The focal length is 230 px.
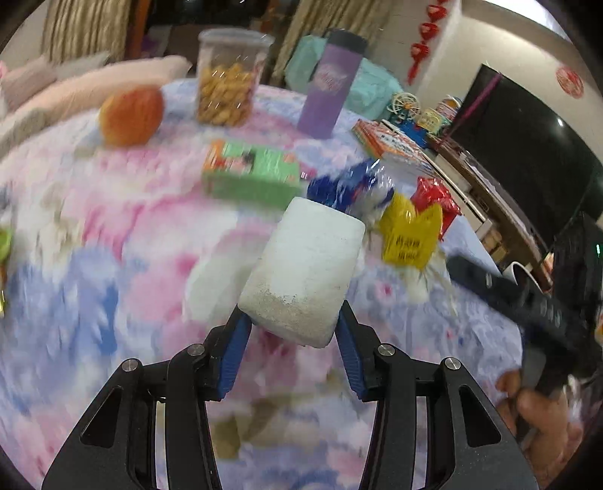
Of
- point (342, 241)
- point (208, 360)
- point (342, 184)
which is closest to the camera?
point (208, 360)

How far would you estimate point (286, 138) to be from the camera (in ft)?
1.055

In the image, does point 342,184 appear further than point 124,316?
Yes

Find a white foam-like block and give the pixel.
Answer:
(308, 264)

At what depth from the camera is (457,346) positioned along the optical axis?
0.165 metres

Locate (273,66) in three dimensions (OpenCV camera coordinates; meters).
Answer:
(-0.183, -1.946, 1.939)

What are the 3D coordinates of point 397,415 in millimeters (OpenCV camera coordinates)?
(28, 44, 45)

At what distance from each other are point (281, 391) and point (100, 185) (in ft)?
0.764

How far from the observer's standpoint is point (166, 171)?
0.201 metres

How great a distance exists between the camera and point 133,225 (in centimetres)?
15.2

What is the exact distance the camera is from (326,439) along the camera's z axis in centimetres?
10.1

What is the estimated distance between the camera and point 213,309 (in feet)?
0.451

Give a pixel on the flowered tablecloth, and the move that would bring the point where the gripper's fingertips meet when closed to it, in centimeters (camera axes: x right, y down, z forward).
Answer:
(112, 264), offset (-12.6, -2.3, -0.1)

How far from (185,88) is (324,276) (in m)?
0.535

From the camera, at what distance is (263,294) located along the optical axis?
0.341 feet

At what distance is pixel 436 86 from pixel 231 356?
2.299 metres

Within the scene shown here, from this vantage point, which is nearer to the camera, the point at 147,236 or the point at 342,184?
the point at 147,236

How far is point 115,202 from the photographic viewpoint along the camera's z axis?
0.521 feet

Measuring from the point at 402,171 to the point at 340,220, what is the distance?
11.57 inches
